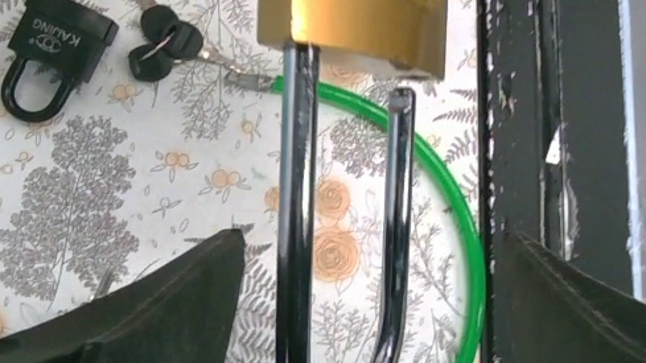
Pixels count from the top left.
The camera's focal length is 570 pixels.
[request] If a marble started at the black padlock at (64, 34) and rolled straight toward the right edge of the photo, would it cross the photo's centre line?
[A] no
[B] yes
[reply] [B] yes
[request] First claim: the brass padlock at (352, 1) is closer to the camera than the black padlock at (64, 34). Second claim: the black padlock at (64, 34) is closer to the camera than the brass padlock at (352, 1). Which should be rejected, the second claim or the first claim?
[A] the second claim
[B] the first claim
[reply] [A] the second claim
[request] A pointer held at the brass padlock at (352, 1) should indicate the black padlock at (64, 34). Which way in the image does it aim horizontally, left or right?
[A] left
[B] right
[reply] [A] left
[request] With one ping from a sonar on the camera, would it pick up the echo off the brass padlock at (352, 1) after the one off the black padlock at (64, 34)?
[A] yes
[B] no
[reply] [B] no
